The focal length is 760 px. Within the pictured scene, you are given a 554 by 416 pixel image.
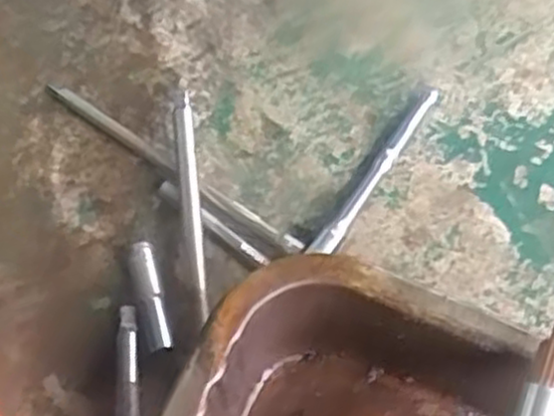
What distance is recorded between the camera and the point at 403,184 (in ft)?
1.932

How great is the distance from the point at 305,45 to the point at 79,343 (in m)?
0.304

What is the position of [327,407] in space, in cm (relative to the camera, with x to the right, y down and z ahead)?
(3.3, 13.1, 50.4)

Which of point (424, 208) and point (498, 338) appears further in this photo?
point (424, 208)

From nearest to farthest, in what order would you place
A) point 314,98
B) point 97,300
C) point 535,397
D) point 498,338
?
point 535,397, point 498,338, point 97,300, point 314,98

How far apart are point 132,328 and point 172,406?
120 mm

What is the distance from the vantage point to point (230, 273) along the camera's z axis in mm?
548

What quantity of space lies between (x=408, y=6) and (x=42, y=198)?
1.172 ft

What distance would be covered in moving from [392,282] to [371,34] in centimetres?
28.3

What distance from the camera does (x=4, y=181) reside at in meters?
0.585

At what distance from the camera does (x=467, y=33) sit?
659 mm

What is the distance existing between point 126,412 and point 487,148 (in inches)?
13.37

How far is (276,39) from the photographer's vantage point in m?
0.641

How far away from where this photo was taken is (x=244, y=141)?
1.972 feet

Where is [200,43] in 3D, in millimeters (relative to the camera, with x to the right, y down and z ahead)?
(-64, -138, 640)

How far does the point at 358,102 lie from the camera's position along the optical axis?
0.621 metres

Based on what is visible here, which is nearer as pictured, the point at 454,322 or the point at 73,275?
the point at 454,322

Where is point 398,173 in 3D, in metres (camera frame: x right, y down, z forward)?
(0.094, -0.026, 0.593)

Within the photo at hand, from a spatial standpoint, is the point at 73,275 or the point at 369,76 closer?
the point at 73,275

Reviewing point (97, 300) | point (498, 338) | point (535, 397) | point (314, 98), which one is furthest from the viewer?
point (314, 98)

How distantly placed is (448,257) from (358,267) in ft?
0.473

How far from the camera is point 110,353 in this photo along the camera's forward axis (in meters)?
0.521

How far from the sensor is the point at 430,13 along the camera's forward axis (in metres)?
0.673
